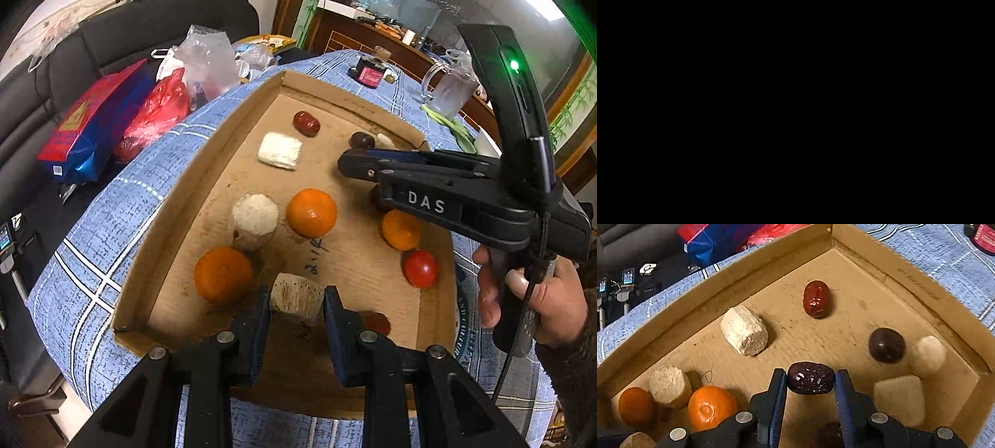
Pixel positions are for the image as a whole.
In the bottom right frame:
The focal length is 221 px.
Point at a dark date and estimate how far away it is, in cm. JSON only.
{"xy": [811, 378], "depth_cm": 11.5}
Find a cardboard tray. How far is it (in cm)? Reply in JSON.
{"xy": [887, 271], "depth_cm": 17.9}
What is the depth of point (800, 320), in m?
0.176
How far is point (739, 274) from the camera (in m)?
0.174
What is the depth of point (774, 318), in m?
0.178
